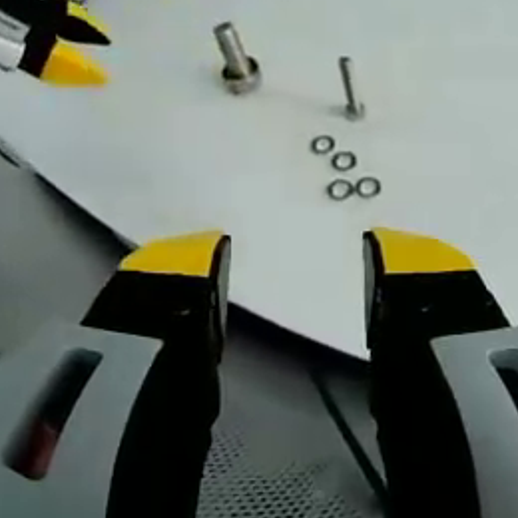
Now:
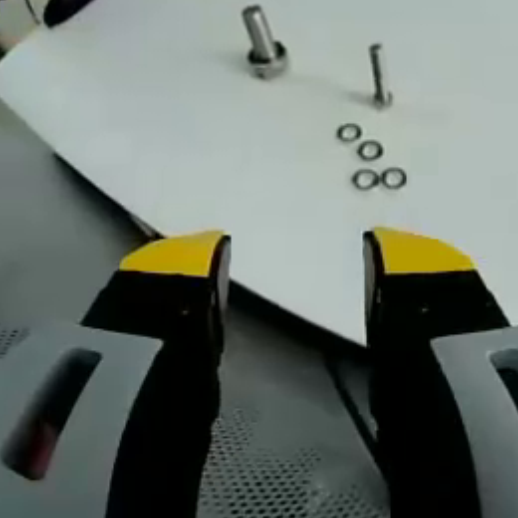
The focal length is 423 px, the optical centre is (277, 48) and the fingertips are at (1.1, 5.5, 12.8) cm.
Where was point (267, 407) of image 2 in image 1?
[259, 418]
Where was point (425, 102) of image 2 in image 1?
[397, 110]
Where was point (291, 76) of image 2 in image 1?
[265, 91]
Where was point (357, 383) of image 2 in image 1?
[344, 396]
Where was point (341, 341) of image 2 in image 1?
[332, 352]
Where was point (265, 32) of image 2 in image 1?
[238, 48]
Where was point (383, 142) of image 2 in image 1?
[356, 152]
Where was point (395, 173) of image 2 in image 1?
[369, 182]
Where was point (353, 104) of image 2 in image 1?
[326, 116]
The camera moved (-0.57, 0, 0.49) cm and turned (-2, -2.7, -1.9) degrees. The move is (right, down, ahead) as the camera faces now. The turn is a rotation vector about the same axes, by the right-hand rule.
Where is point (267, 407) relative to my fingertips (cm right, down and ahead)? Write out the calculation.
Match in image 1: (259, 418)
Lens distortion: too large to triangulate
Depth ≈ 17.3 cm
Right of the camera ≈ -0.6 cm
Down from the camera ≈ 20.1 cm
Offset = (right, down, depth) - fingertips = (-0.6, 20.1, 17.3) - (1.1, 5.5, 12.8) = (-1.7, 14.6, 4.5) cm
Would closing now pinch that exact spot? no
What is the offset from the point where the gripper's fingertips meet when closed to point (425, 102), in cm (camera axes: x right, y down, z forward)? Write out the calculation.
Match in image 1: (397, 110)
Lens distortion: small
With the camera's turn undone = (397, 110) rotated by (2, 2.7, 1.9) degrees = (416, 100)
Disparity in x = 416 - 425 = -9 px, too small to triangulate
Depth ≈ 31.7 cm
Right of the camera ≈ 11.6 cm
Down from the camera ≈ 4.2 cm
Offset = (right, down, depth) - fingertips = (11.6, 4.2, 31.7) - (1.1, 5.5, 12.8) = (10.5, -1.3, 18.9) cm
Would closing now pinch that exact spot? no
